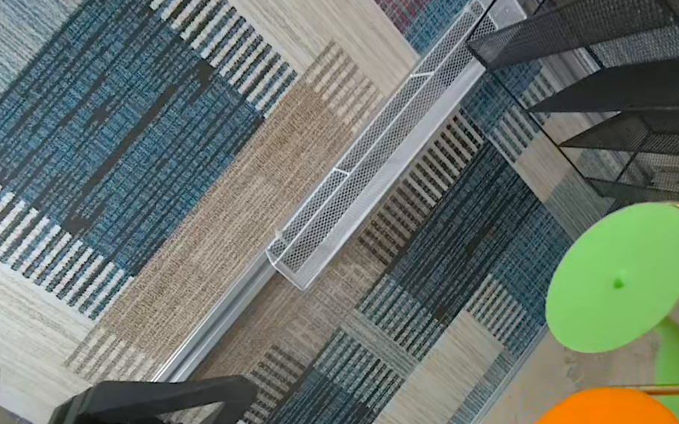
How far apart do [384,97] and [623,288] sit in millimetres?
568

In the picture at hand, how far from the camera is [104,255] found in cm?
69.0

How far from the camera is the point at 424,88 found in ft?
2.247

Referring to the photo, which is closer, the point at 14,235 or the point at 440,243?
the point at 14,235

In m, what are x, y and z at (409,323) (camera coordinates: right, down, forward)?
(0.113, 0.167, 0.775)

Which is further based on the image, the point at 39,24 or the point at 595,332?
the point at 39,24

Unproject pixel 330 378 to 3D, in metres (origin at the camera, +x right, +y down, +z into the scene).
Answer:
(-0.011, 0.239, 0.759)

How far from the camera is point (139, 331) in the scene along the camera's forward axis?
705 mm

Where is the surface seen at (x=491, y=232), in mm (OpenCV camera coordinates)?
(247, 31, 787)

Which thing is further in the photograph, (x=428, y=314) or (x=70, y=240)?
(x=428, y=314)

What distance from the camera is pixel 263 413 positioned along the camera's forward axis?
0.745 metres

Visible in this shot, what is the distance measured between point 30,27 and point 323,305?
0.449 meters

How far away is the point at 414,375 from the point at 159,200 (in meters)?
0.436

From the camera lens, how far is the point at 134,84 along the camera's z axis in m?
0.681

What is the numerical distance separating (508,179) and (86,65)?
0.574 meters

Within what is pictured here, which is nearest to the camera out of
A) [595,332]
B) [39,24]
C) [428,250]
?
[595,332]

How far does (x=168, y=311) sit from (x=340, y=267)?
234 millimetres

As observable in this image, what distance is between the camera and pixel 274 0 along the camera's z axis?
0.702 m

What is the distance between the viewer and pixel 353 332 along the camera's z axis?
0.760 metres

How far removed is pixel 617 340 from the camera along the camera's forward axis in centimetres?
18.5

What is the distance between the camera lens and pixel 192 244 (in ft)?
2.322

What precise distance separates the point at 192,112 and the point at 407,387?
0.481 meters

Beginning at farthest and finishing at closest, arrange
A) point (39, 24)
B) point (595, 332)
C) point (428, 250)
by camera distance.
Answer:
1. point (428, 250)
2. point (39, 24)
3. point (595, 332)
